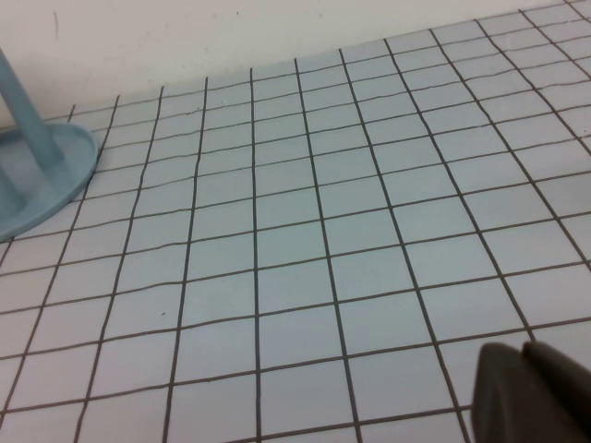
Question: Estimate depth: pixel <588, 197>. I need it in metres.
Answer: 0.339 metres, roughly.

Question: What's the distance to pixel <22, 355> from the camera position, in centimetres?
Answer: Roughly 31.4 centimetres from the viewpoint.

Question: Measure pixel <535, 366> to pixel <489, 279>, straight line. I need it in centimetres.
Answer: Somewhere around 21.4 centimetres.

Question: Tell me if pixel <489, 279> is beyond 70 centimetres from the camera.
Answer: no

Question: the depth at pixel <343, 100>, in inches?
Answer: Around 18.4 inches.

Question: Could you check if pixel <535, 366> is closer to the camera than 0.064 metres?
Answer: no

